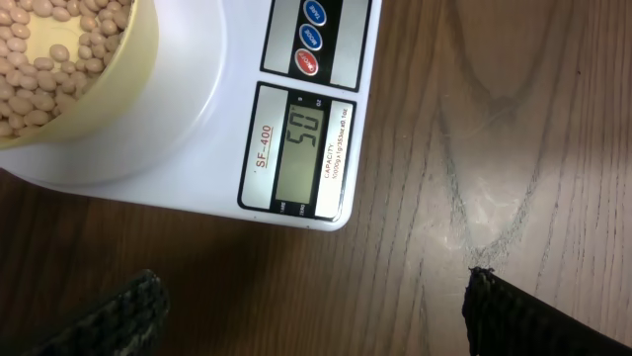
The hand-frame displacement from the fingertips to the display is 0.3in left, 0.5in up and 3.7in forward.
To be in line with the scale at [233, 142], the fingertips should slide 1.7in left.
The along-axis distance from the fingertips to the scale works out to 3.4in.
